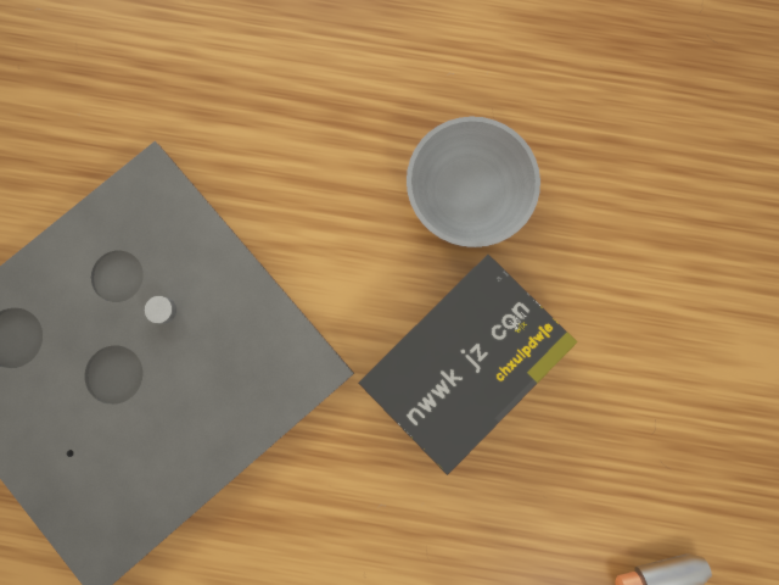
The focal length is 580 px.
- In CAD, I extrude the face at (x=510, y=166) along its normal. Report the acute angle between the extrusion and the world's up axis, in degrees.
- about 49°
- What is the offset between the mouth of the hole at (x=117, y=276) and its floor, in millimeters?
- about 3 mm
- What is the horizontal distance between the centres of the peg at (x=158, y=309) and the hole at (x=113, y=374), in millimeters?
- about 48 mm
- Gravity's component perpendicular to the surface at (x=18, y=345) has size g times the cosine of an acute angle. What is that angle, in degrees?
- about 0°
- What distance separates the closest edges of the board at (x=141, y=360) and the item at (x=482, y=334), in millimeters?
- about 6 mm
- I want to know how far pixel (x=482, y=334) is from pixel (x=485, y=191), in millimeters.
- about 96 mm
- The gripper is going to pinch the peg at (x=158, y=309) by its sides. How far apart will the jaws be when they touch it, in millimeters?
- about 16 mm
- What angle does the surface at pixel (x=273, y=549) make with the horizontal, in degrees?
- about 0°
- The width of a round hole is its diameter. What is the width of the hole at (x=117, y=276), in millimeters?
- about 32 mm
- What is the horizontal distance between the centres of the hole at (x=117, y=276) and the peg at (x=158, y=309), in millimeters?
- about 36 mm
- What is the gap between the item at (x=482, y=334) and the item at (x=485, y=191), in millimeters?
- about 6 mm
